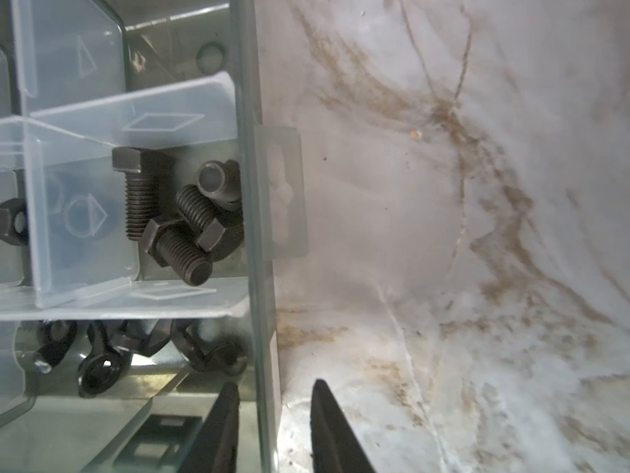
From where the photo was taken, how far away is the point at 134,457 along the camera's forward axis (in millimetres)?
106

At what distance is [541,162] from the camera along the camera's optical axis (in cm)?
13.6

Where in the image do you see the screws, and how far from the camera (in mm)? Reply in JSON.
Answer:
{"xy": [177, 226], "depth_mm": 123}

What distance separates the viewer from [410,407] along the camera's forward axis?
14.1cm

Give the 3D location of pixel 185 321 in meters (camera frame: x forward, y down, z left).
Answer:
(0.136, 0.040, 0.065)

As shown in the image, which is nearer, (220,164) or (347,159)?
(220,164)

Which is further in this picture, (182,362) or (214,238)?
(182,362)

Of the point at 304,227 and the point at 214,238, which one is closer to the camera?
the point at 214,238

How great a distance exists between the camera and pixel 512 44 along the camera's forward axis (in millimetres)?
135

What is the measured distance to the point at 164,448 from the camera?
0.111 m

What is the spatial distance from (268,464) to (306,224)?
8.8cm

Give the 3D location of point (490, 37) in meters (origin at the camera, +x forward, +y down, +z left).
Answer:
(0.135, -0.081, -0.075)

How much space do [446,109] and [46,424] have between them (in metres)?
0.245

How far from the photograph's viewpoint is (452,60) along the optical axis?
0.136m

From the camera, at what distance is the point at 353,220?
139 mm

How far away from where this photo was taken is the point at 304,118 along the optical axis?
137mm

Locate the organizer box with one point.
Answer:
[265,244]

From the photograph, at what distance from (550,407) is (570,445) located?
0.63 inches

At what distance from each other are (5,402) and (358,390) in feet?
0.654
